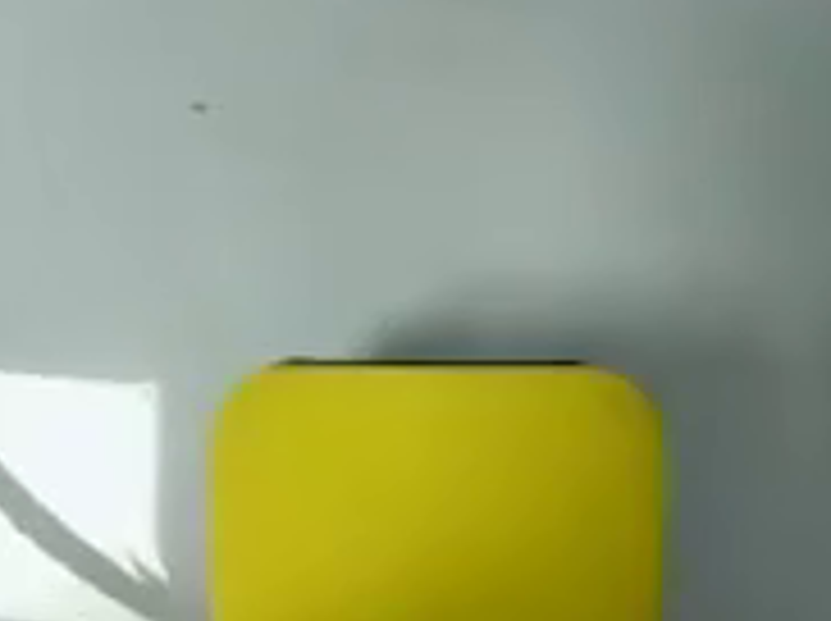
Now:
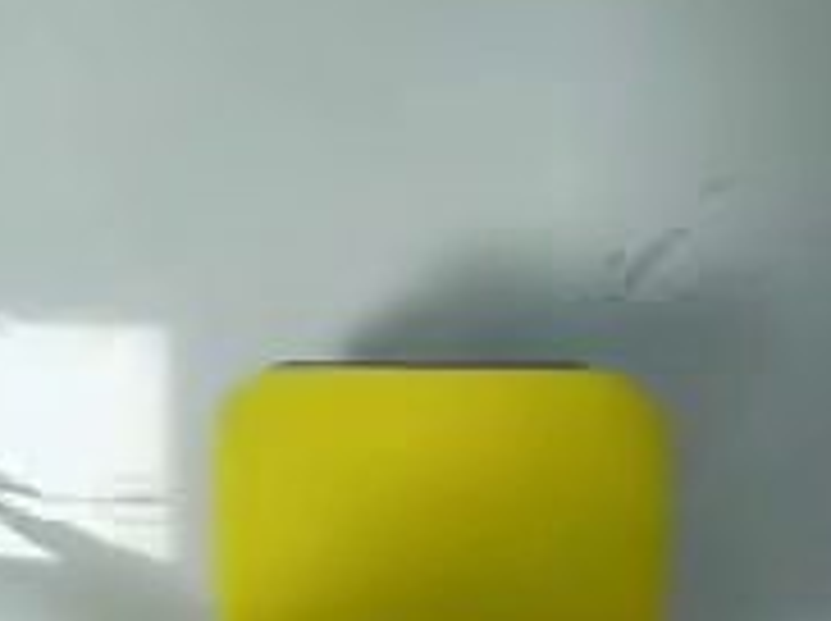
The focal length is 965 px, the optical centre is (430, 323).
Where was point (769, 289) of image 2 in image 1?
out of view
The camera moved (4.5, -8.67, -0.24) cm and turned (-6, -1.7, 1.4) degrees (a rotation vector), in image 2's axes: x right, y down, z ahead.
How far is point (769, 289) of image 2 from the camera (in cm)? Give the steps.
In image 1: out of view, so can't triangulate
Estimated depth ≈ 14.0 cm
